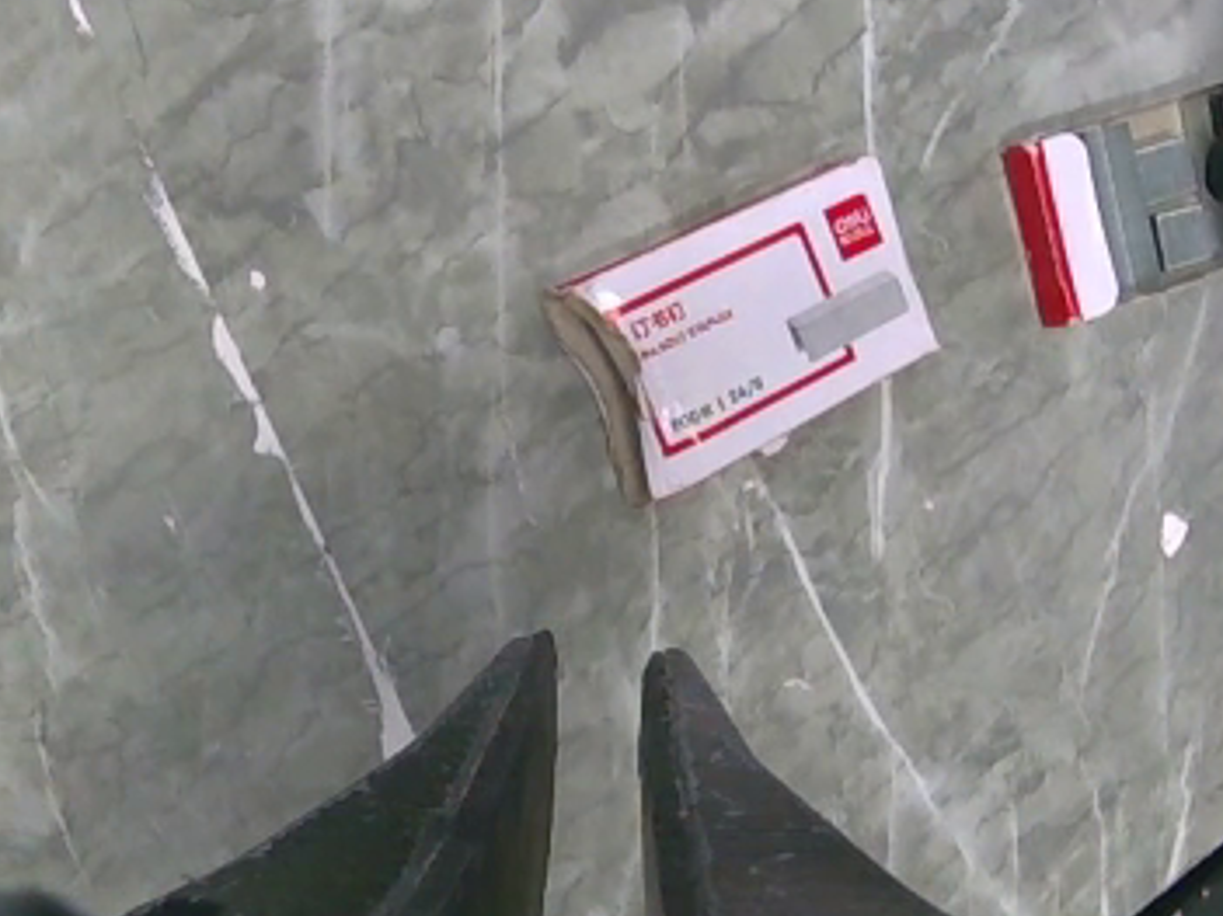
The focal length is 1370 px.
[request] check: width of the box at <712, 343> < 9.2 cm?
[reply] Yes
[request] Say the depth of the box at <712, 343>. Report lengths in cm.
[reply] 23.3 cm
